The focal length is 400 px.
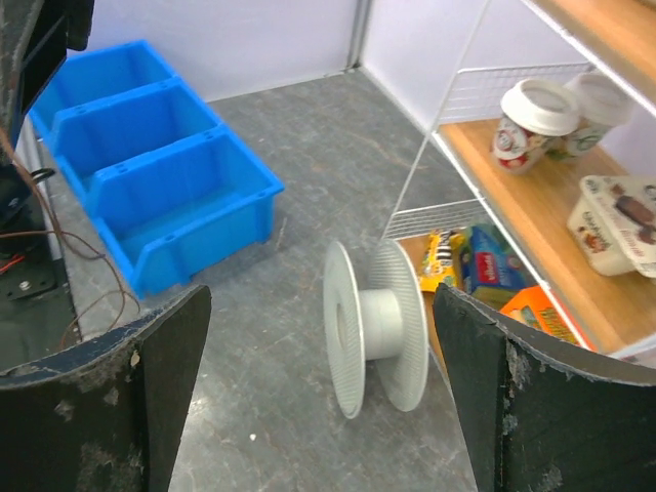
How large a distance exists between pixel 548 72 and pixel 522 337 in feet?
2.180

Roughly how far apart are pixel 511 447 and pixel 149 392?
87 millimetres

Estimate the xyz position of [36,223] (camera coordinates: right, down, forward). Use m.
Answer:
(-0.436, -0.034, 0.596)

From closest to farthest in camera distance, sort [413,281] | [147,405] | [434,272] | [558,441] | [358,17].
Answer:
[558,441]
[147,405]
[413,281]
[434,272]
[358,17]

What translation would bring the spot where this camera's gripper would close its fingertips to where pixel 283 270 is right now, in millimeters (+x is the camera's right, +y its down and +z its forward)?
(-64, 18, 470)

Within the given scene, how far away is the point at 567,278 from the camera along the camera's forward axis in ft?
1.158

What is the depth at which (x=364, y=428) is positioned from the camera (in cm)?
49.9

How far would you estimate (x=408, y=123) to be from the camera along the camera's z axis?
0.870 meters

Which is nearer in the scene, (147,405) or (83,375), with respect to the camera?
(83,375)

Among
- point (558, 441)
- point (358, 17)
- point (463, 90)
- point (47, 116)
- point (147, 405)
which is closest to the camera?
point (558, 441)

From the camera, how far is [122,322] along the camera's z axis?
0.541 m

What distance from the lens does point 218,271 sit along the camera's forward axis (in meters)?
0.604

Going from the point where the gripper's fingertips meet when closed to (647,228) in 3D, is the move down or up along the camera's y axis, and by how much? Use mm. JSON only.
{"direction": "up", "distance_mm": 34}

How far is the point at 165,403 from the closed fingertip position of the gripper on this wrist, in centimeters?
6.3

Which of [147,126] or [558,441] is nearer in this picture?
[558,441]

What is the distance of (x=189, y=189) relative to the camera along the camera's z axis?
0.645 m

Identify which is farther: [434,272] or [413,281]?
[434,272]

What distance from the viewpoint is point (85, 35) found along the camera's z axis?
0.685 feet

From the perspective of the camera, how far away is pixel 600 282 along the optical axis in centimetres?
35.4

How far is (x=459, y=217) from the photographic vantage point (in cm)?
66.6

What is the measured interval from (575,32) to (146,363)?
0.349 metres

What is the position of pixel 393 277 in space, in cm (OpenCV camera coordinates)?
(7.6, 3.5, 45.7)

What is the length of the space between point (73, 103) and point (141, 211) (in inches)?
11.79

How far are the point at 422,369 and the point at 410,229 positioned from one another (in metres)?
0.309

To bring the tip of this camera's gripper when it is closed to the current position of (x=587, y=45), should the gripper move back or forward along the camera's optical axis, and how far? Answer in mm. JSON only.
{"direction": "forward", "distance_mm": 131}

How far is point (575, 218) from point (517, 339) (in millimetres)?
344

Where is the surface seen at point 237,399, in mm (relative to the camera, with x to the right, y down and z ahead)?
(-112, 192, 501)
